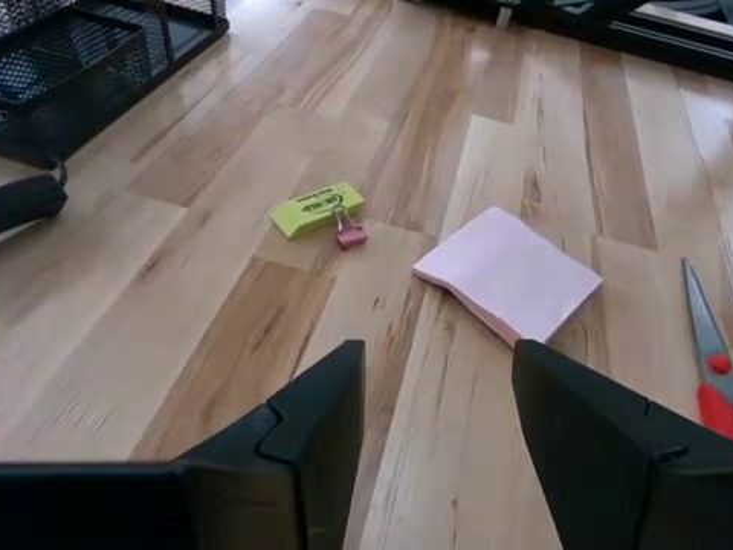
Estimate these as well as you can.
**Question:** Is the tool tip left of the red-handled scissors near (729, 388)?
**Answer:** Yes.

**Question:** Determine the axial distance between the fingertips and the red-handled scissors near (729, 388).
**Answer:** 4.2 in.

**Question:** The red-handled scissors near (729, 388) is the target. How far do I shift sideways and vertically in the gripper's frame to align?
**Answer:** Right by 5.8 in, down by 2.9 in.

